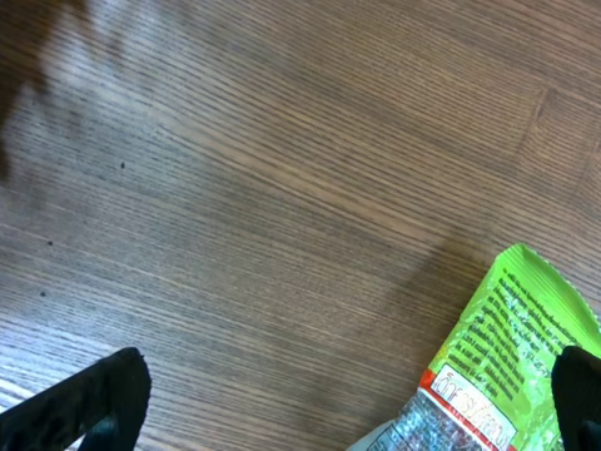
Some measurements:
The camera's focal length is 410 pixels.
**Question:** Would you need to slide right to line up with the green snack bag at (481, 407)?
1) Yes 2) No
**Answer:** 1

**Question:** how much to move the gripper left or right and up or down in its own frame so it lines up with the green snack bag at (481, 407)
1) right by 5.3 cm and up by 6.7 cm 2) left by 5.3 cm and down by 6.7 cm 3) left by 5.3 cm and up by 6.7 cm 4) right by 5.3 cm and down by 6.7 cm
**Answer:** 4

